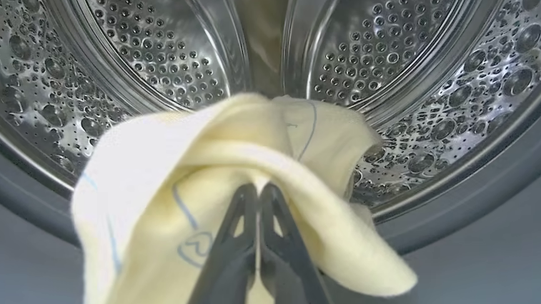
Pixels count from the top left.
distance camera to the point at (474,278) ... 5.4 inches
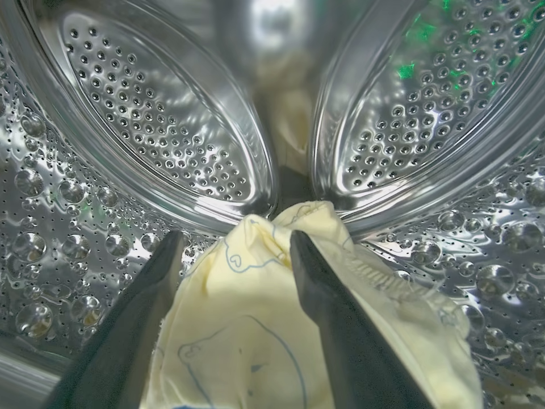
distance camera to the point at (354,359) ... 2.7 inches
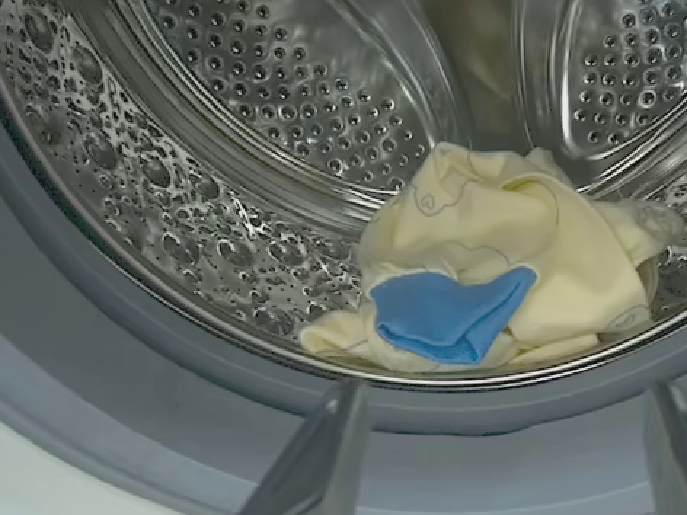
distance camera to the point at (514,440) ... 10.8 inches
